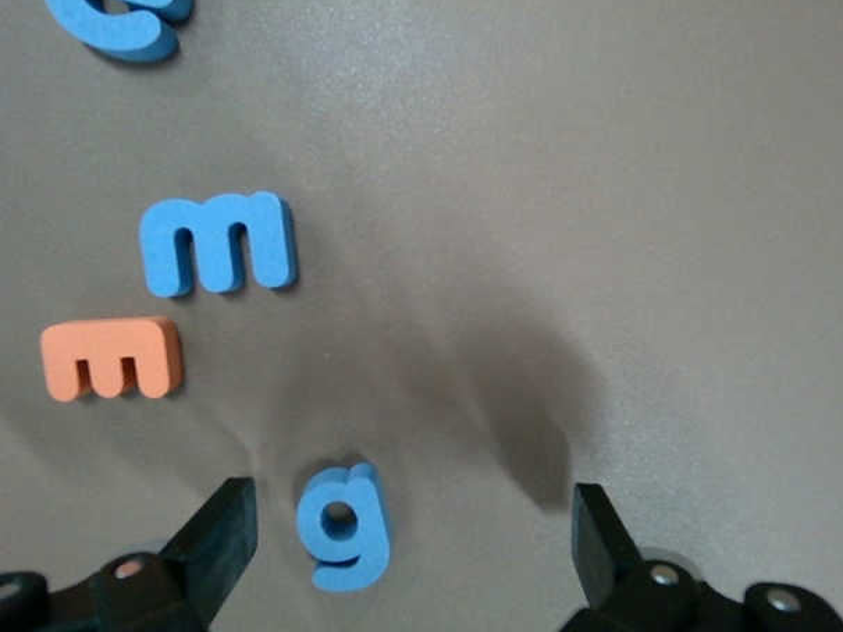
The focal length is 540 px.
The TCP, moving up or down in the tool frame to center on the blue letter at <351, 551>, needs to go 4 millimeters down.
Relative to my fingers, the blue letter at <351, 551> is on my left.
